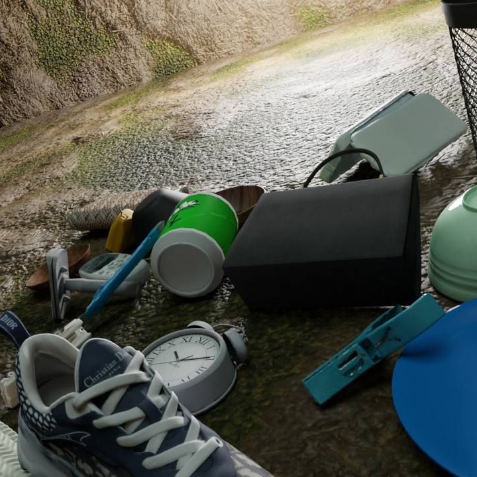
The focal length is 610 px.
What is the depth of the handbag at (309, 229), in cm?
63.9
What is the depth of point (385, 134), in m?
0.843
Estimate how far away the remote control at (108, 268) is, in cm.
82.0
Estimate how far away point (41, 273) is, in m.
0.867
